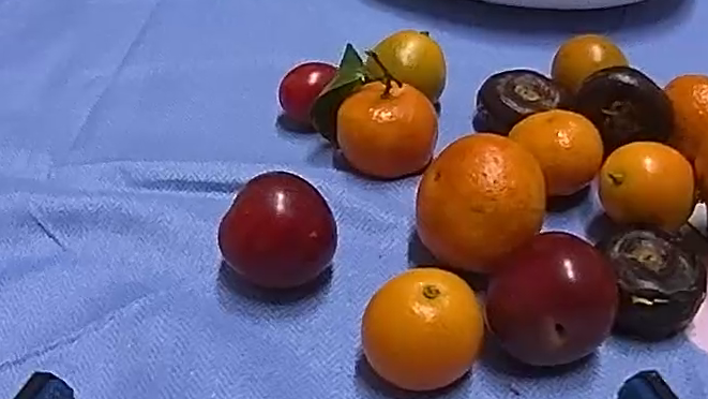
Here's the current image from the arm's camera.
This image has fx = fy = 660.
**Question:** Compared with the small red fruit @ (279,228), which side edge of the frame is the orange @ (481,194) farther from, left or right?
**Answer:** left

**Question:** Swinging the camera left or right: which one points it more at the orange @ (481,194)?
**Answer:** right

